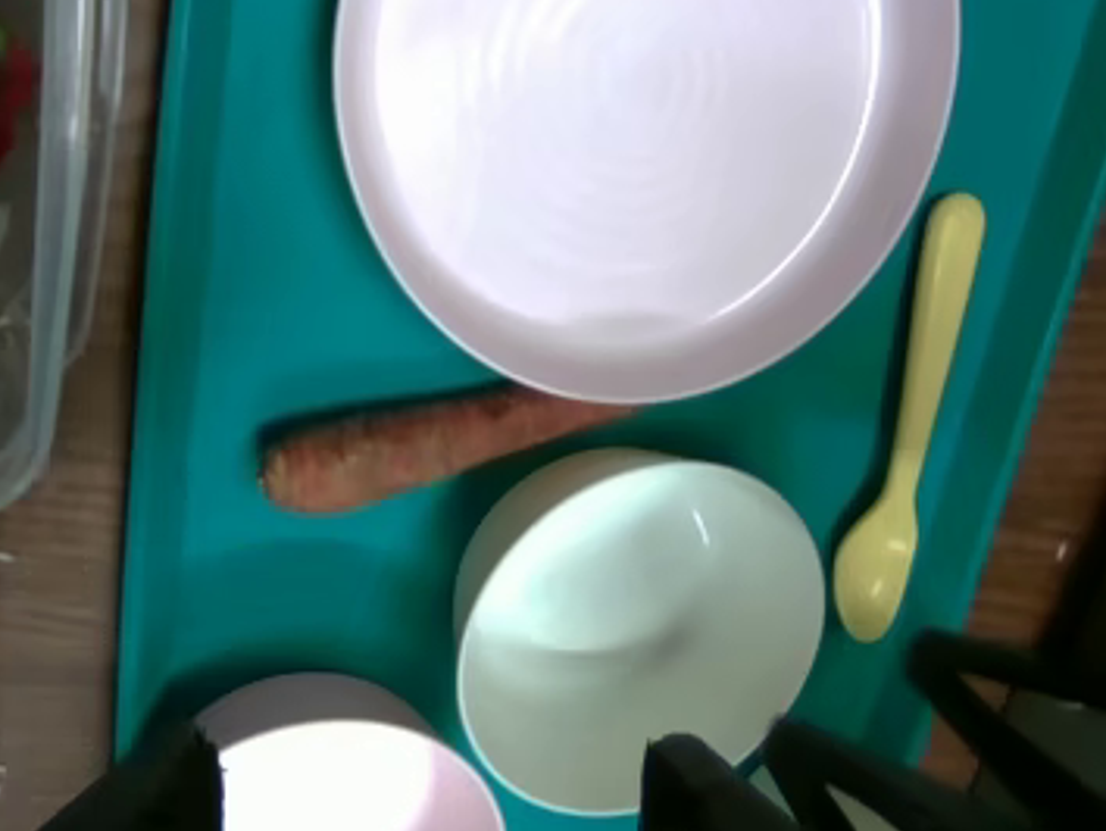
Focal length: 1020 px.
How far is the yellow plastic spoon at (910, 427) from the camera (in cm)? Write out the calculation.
Real size ~ 15.7 cm
Edge pixels: (853, 635), (974, 202)
Apparent size = sqrt((974 - 853)**2 + (635 - 202)**2) = 450 px
Depth = focal length * real size / apparent size = 1020 * 15.7 / 450 = 35.6 cm
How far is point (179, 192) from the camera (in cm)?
27.1
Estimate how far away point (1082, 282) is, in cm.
36.6
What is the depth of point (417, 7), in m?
0.270
